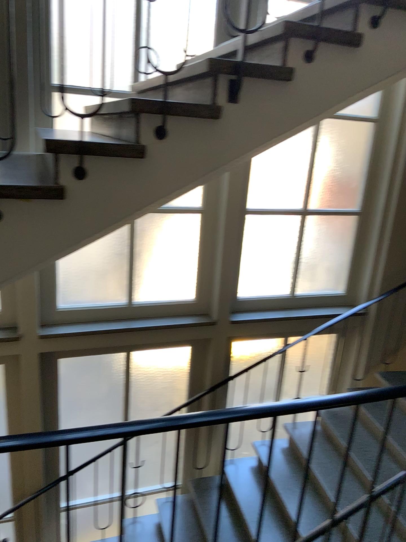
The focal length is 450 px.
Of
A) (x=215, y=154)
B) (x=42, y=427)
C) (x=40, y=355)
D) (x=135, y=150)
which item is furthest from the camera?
(x=42, y=427)

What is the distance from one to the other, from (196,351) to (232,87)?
2.92 metres

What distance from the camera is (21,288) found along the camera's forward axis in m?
3.52

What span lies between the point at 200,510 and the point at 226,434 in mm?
754

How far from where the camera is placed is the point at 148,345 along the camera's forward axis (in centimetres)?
396

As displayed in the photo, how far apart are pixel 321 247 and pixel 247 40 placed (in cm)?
299

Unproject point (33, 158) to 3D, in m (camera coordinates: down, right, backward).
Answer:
(-0.48, -0.77, -2.05)

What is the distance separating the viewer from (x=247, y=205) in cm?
400

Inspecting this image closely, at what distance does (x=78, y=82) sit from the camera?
3314mm

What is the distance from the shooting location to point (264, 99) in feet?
5.85

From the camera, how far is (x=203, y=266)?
4.09 m

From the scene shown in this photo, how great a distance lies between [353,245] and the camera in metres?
4.53

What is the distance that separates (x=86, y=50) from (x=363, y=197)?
9.26 feet

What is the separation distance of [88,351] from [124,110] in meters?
2.26

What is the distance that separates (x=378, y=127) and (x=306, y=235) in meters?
1.21

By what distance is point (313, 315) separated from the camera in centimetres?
447

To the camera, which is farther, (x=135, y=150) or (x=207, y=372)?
(x=207, y=372)

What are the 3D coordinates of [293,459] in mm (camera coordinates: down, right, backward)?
(1722, 814, -3992)

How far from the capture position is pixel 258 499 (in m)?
3.87

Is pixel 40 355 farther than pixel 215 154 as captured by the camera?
Yes

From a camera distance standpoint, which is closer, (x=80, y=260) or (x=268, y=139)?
(x=268, y=139)

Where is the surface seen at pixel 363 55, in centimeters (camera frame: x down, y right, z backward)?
(-86, 66, -184)

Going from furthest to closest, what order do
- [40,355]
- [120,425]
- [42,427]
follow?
[42,427], [40,355], [120,425]
